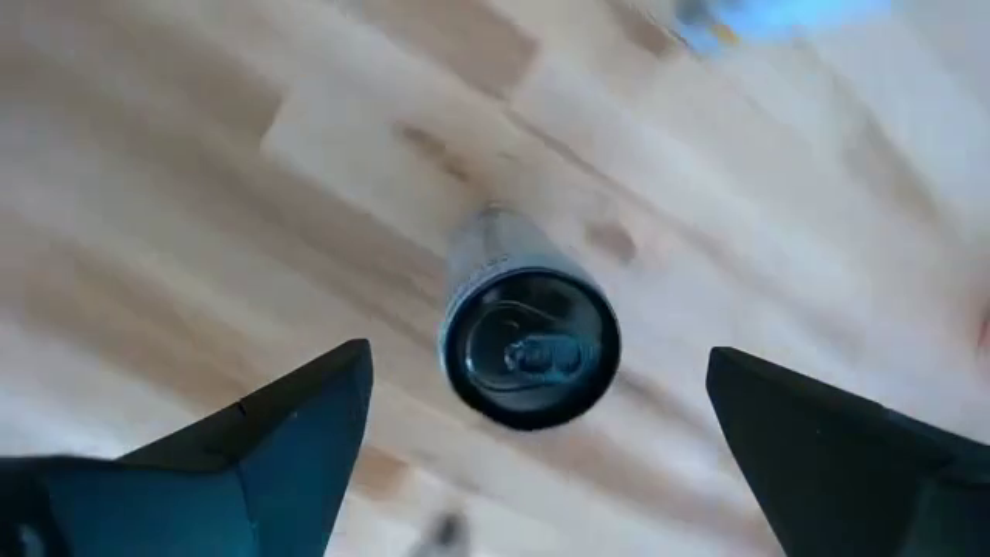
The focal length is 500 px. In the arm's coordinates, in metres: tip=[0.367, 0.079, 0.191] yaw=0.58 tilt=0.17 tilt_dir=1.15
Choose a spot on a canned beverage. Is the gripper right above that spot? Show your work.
Canned beverage: pixel (531, 348)
Where the gripper would land: (521, 303)
Error right in the picture ≈ 0.003 m
Error up in the picture ≈ -0.014 m
Picture right, in the arm's axes = (cos(yaw), sin(yaw)) = (cos(0.58), sin(0.58)) = (0.836, 0.548)
Picture up, in the arm's axes = (-sin(yaw), cos(yaw)) = (-0.548, 0.836)
Move = error right × picture right + error up × picture up = 0.003 × (0.836, 0.548) + (-0.014) × (-0.548, 0.836) = (0.010, -0.010) m
Goal = tip + move = (0.367, 0.079) + (0.010, -0.010) = (0.377, 0.069) m
Distance to move = √(0.010² + (-0.010)²) = 0.014 m
Lined up (within 0.02 m)? 0.014 < 0.02, so yes
